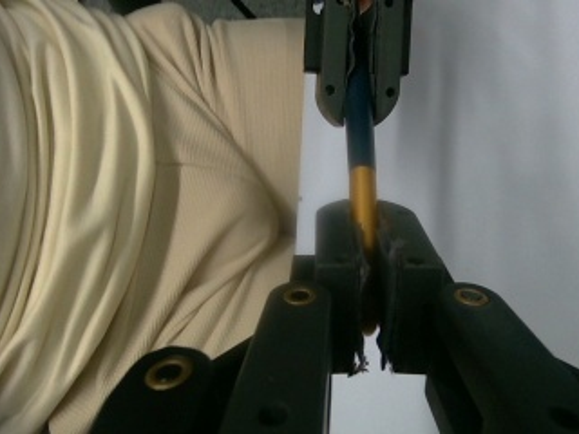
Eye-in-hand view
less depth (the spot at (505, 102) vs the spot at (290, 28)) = the spot at (505, 102)
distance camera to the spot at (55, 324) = 9.9 inches
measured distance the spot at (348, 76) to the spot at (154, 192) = 8.8 inches
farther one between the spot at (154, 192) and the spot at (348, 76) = the spot at (154, 192)
